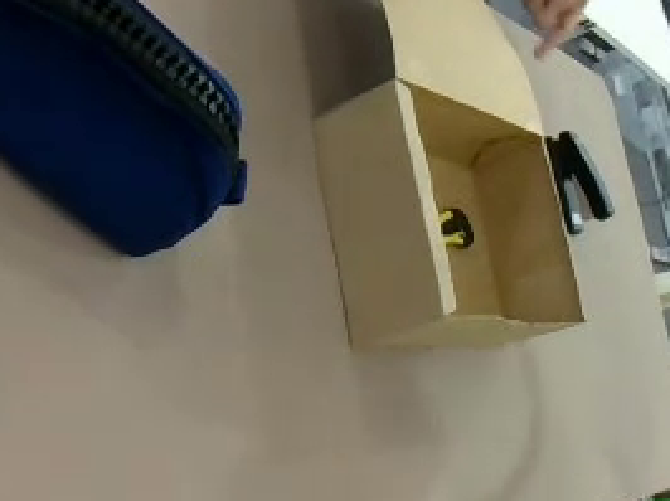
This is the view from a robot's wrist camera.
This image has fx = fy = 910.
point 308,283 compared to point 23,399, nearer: point 23,399
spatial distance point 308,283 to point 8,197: 0.245 m
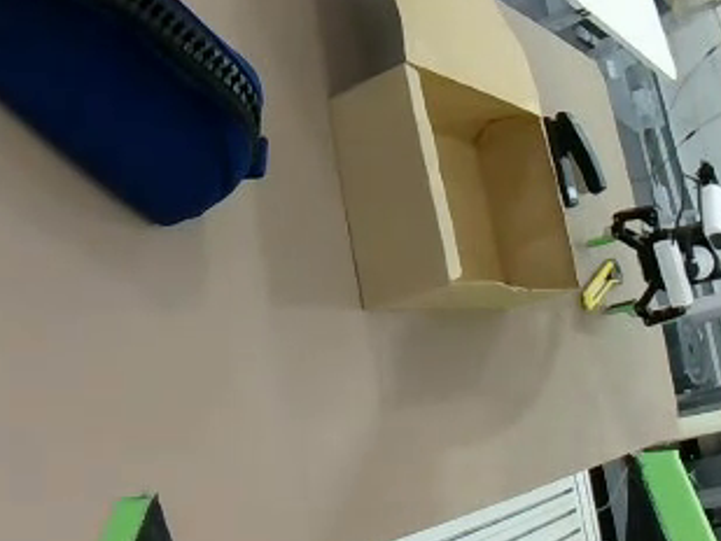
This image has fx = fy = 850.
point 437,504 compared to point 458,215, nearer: point 437,504
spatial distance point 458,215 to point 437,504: 0.289 m
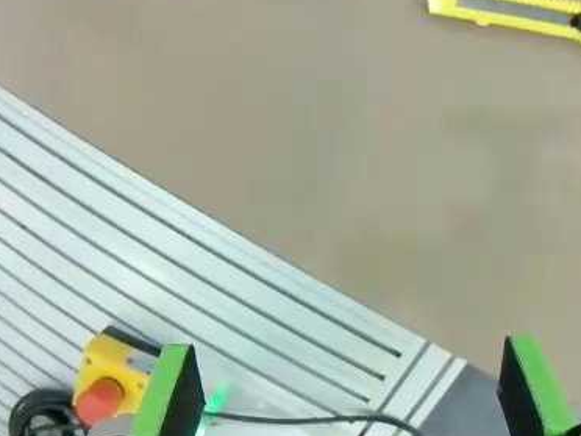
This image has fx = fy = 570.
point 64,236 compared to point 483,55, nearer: point 483,55
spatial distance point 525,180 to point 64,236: 0.436 m
